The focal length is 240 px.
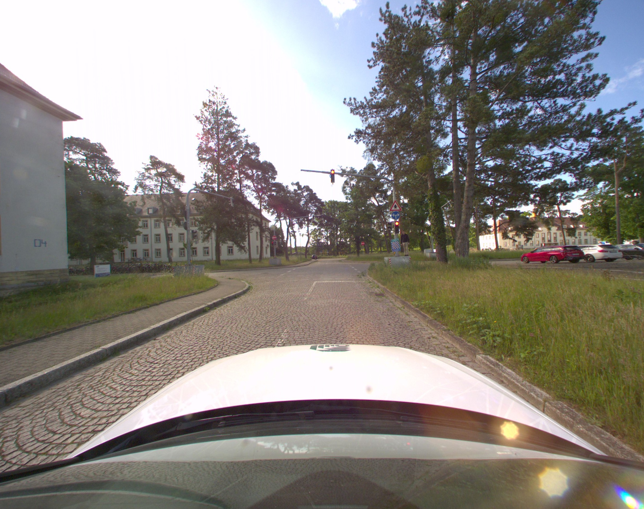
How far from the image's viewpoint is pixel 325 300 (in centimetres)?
767

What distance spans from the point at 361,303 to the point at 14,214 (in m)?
21.3

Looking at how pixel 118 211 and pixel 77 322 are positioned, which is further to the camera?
pixel 118 211

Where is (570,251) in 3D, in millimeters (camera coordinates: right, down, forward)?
(18567, -118, 18369)

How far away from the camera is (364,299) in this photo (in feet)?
25.7

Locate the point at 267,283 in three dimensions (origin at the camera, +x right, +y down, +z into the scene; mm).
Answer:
(-3395, 1750, 13839)

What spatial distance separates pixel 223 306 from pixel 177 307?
132 centimetres

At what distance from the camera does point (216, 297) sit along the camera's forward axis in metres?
8.87

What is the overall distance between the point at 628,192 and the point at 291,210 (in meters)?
77.8

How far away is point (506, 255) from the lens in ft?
103

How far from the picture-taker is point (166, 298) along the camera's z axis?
8.28 m

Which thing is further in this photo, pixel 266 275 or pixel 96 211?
pixel 96 211

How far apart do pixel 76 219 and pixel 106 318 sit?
3223 centimetres

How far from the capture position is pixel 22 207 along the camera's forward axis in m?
14.8

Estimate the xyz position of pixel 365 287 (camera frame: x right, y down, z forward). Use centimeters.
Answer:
(177, 153, 1094)

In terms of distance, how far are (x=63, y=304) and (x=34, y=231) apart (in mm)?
13856

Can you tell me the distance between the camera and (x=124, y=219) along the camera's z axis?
1165 inches

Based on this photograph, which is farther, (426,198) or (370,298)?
(426,198)

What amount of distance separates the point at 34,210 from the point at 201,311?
17.6 meters

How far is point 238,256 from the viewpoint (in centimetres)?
5727

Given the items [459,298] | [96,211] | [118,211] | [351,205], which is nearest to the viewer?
[459,298]

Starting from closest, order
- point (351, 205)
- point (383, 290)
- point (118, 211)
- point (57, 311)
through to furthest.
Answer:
point (57, 311)
point (383, 290)
point (118, 211)
point (351, 205)

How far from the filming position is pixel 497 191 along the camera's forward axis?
18.2 meters
